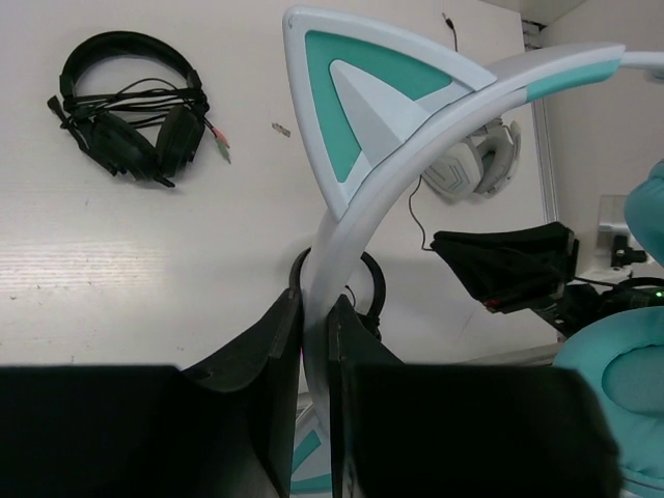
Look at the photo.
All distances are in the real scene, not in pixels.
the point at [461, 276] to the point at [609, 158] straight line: 59.1 cm.
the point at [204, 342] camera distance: 53.0 cm.
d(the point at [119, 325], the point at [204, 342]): 10.4 cm.
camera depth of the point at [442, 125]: 10.3 cm.
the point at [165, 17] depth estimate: 54.9 cm.
